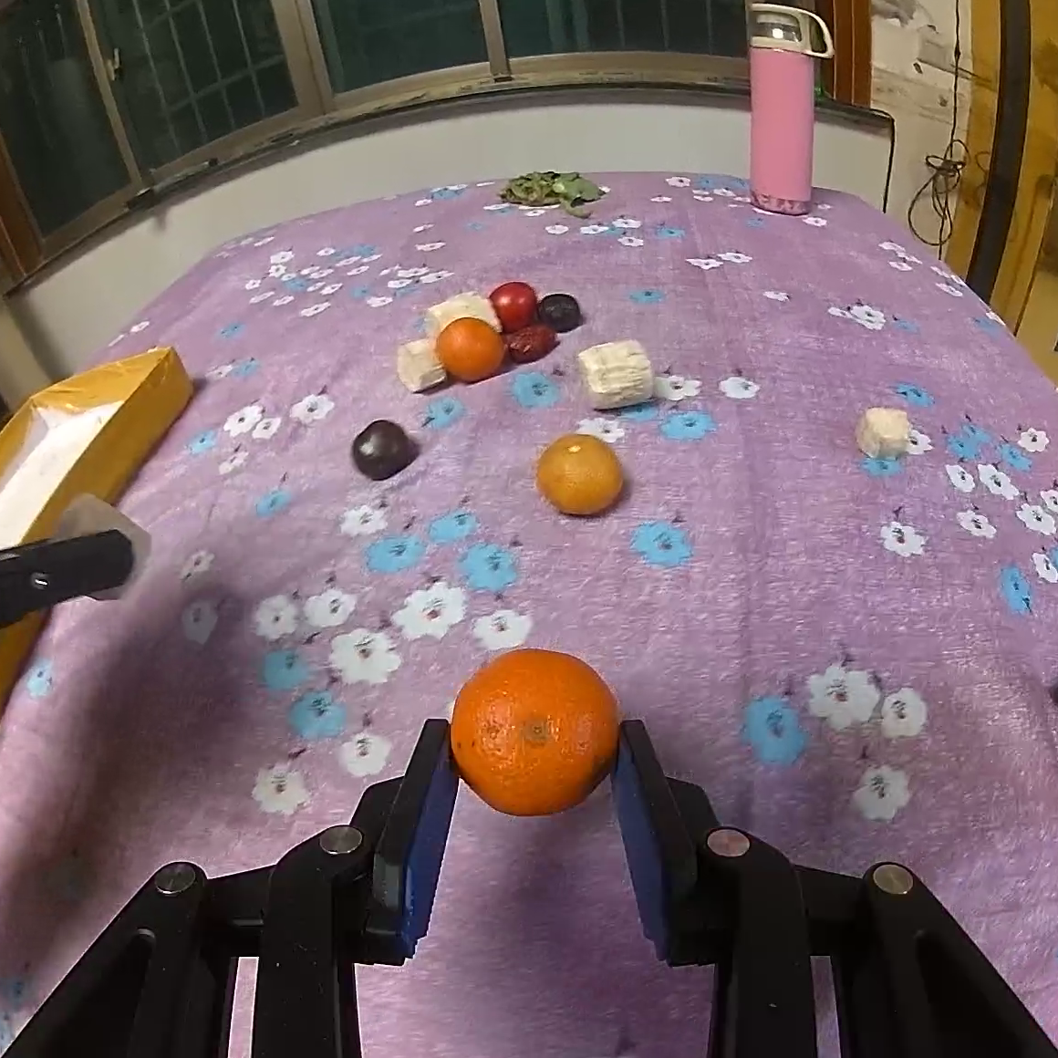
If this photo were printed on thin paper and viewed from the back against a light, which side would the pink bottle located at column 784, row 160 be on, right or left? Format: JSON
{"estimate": "left"}
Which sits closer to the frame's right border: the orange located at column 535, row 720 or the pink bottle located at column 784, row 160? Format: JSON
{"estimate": "the pink bottle"}
